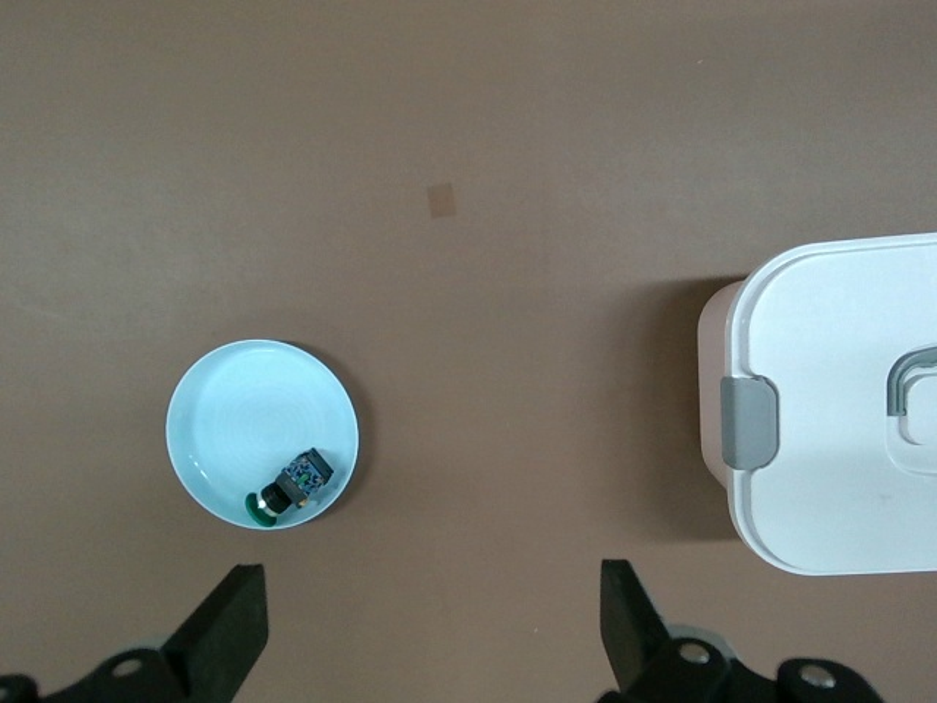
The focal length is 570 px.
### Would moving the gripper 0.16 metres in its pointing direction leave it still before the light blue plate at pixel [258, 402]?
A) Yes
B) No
A) Yes

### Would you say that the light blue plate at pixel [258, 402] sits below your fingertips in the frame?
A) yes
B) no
B) no

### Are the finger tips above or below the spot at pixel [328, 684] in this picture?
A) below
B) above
B) above

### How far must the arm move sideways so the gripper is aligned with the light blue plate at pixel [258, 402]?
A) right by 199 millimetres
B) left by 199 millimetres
B) left by 199 millimetres

